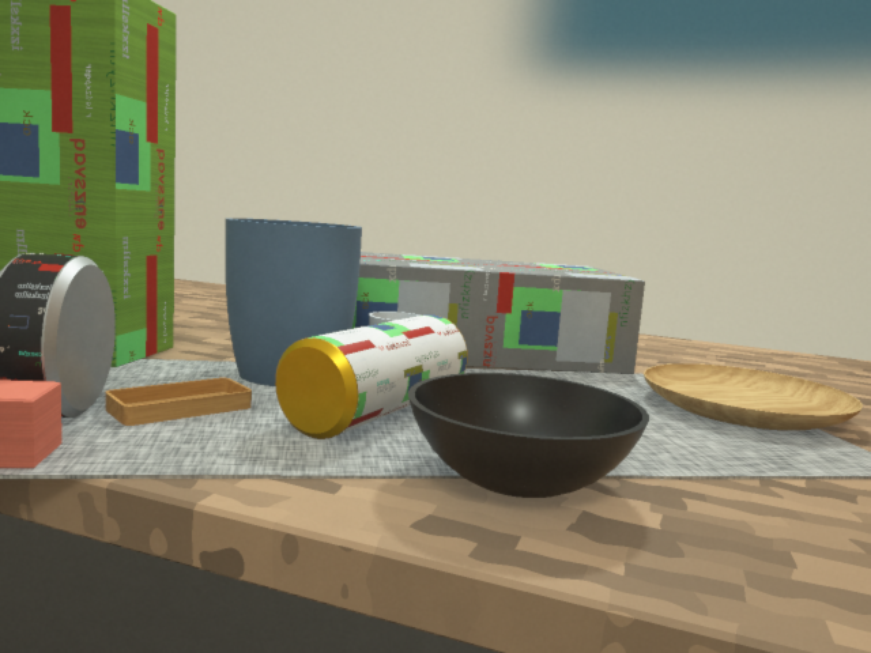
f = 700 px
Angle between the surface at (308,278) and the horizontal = 88 degrees
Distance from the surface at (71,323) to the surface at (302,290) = 13.7 cm
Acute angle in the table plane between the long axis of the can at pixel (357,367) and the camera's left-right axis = 62 degrees
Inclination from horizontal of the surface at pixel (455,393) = 66 degrees
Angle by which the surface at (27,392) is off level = 1 degree
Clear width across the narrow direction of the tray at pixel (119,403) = 3.3 cm
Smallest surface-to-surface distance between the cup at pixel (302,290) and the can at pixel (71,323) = 7.4 cm
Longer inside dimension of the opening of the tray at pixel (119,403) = 6.9 cm
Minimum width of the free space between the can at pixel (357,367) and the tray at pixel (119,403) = 3.6 cm
